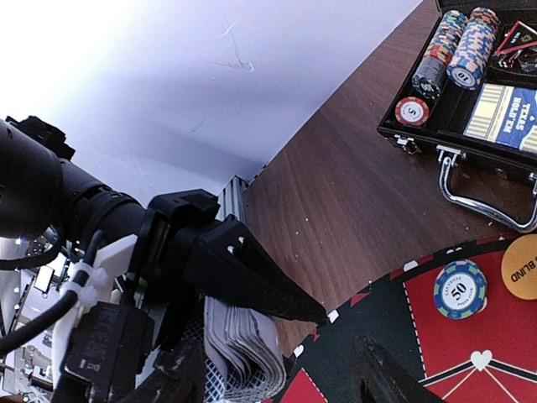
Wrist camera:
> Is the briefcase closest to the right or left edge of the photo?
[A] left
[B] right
B
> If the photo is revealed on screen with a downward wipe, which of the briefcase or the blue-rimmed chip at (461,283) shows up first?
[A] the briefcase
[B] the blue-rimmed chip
A
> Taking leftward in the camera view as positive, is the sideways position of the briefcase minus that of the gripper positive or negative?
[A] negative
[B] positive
A
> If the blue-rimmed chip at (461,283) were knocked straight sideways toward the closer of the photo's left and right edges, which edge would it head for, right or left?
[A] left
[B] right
B
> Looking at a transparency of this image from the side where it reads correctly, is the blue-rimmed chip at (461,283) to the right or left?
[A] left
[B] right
B
